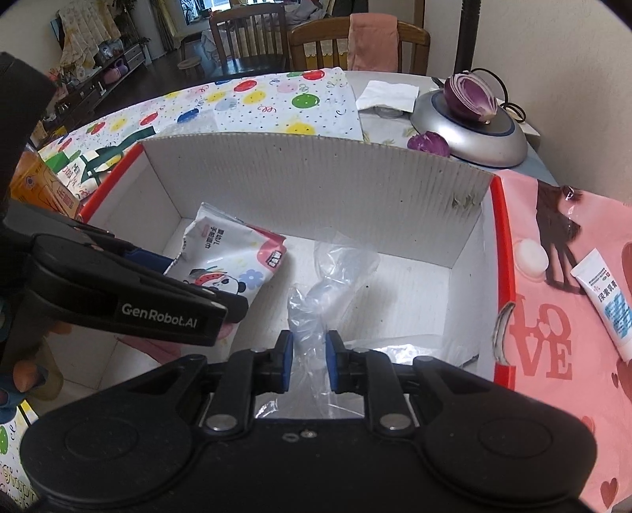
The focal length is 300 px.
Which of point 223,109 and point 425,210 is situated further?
point 223,109

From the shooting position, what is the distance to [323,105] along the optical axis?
1.243 feet

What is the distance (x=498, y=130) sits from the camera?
0.926 feet

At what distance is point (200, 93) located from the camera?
46.0cm

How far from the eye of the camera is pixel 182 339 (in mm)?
109

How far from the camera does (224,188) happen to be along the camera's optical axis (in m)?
0.23

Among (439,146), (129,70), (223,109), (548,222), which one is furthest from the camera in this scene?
(129,70)

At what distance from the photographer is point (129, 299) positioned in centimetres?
8.5

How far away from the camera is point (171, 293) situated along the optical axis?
0.336ft

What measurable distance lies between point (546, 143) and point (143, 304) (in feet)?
1.78

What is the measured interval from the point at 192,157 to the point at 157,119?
343 millimetres

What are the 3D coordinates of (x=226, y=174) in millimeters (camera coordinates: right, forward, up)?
(-65, 213, 73)

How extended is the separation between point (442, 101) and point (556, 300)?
11.06 inches

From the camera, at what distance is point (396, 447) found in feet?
0.17

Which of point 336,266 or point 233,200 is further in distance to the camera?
point 233,200

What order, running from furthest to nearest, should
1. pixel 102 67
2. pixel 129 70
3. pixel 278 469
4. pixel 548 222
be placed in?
1. pixel 129 70
2. pixel 102 67
3. pixel 548 222
4. pixel 278 469

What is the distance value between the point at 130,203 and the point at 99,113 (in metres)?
3.47

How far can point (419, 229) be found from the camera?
20.1 centimetres

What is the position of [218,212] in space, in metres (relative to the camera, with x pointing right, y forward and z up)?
(-0.069, 0.211, 0.042)

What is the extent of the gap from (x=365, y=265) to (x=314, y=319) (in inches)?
1.95

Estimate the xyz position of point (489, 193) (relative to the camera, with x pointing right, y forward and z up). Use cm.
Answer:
(10.5, 14.5, 4.4)

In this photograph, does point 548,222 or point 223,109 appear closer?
point 548,222

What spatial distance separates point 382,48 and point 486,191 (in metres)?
0.83
